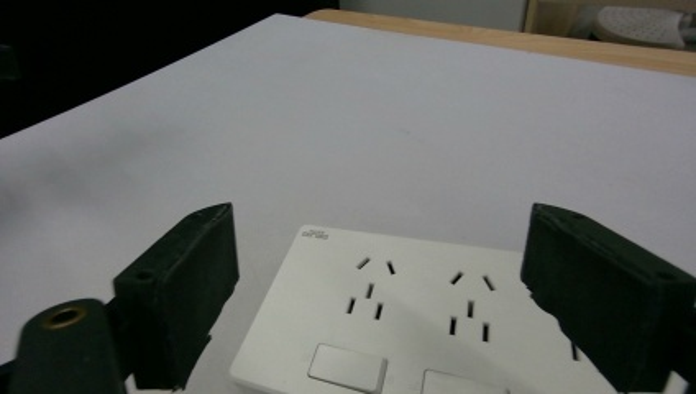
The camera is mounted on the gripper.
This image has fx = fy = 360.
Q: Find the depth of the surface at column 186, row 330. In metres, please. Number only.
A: 0.070
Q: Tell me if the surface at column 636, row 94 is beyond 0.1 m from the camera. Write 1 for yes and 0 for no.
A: 1
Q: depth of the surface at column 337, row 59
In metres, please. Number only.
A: 0.414
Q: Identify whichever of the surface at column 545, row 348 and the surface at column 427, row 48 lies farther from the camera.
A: surface at column 427, row 48
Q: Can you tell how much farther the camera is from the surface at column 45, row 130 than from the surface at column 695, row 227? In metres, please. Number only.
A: 0.208
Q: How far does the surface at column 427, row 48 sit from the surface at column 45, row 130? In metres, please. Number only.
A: 0.438
